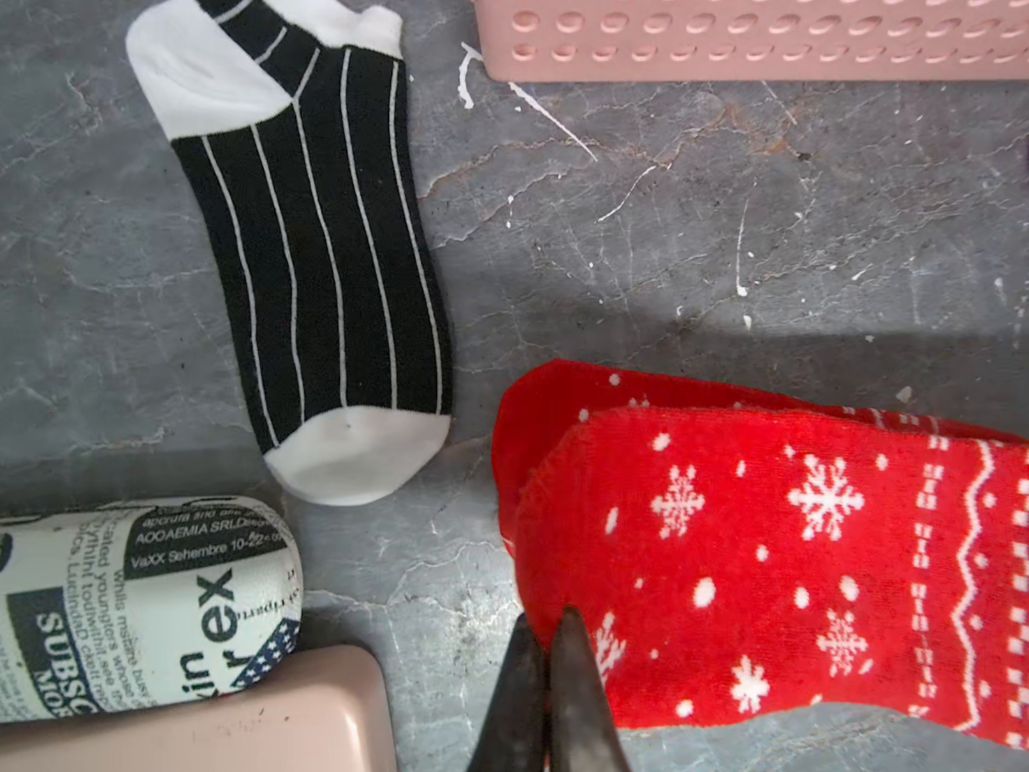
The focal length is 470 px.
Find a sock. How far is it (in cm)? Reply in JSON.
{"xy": [784, 559], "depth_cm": 14.3}
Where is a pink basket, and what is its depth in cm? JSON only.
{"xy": [561, 26], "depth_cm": 15.9}
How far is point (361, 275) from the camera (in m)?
0.181
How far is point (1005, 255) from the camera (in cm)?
20.9
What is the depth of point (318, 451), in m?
0.168
